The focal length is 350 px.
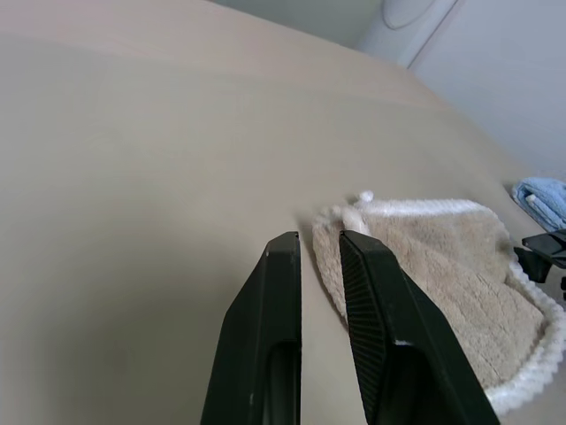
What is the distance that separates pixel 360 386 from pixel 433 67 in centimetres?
96.0

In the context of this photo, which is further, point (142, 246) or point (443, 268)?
point (443, 268)

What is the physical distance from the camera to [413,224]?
0.250 meters

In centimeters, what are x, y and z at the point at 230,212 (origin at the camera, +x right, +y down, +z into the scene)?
(-2.8, -0.1, 19.0)

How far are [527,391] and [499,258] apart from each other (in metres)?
0.114

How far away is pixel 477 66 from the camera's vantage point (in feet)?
2.737

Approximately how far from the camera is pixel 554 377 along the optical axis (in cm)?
21.5

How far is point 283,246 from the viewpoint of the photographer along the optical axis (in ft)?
0.271

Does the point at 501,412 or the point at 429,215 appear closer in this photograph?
the point at 501,412

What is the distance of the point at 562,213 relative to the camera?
1.359 ft

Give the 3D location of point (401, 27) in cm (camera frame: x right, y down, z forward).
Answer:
(30.0, -47.0, 86.4)

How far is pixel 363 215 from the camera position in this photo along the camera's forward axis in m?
0.227

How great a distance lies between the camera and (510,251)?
29.3cm

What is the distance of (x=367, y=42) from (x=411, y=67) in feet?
0.429

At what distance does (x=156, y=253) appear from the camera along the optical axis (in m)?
0.154

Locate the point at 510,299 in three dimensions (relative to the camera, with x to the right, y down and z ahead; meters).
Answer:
(0.159, 0.060, 0.240)

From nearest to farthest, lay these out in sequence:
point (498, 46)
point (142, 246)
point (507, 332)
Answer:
1. point (142, 246)
2. point (507, 332)
3. point (498, 46)

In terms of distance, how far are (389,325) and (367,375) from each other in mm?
16

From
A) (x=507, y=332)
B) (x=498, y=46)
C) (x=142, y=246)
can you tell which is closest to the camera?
(x=142, y=246)

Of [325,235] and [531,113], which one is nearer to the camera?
[325,235]

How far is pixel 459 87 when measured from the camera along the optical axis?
849mm

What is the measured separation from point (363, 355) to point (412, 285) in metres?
0.018

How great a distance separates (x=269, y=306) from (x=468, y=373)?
0.119 ft
